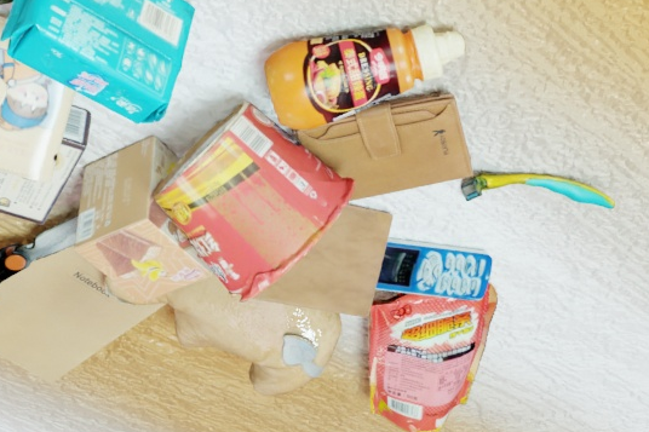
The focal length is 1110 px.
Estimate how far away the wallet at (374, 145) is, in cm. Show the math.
Opposite edges: (297, 137), (457, 106)
True size across the view ~ 13.5 cm
Apparent size = sqrt((457 - 297)**2 + (137 - 106)**2) = 163 px
Distance from the camera = focal length * true size / apparent size = 1110 * 13.5 / 163 = 91.9 cm
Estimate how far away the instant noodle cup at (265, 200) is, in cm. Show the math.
Opposite edges: (196, 256), (305, 148)
True size across the view ~ 12.1 cm
Apparent size = sqrt((305 - 196)**2 + (256 - 148)**2) = 153 px
Distance from the camera = focal length * true size / apparent size = 1110 * 12.1 / 153 = 87.8 cm
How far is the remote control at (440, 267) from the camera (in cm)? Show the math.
Opposite edges: (381, 265), (490, 276)
True size across the view ~ 10.3 cm
Apparent size = sqrt((490 - 381)**2 + (276 - 265)**2) = 110 px
Distance from the camera = focal length * true size / apparent size = 1110 * 10.3 / 110 = 103.9 cm
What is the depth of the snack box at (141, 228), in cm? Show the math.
Opposite edges: (111, 153), (157, 303)
True size across the view ~ 13.4 cm
Apparent size = sqrt((157 - 111)**2 + (303 - 153)**2) = 157 px
Distance from the camera = focal length * true size / apparent size = 1110 * 13.4 / 157 = 94.7 cm
